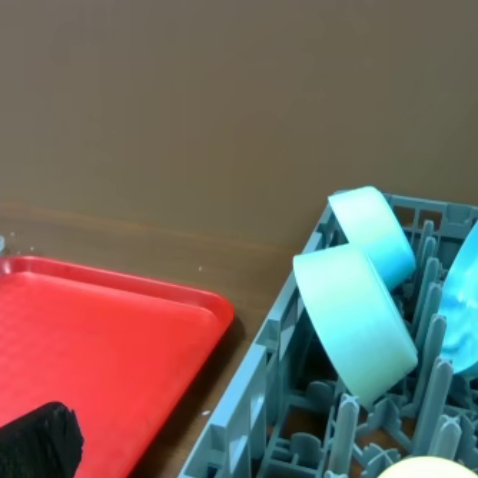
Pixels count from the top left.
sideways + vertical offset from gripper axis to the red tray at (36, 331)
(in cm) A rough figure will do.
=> Left 24 cm, then down 17 cm
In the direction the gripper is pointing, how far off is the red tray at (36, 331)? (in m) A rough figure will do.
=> Approx. 0.29 m
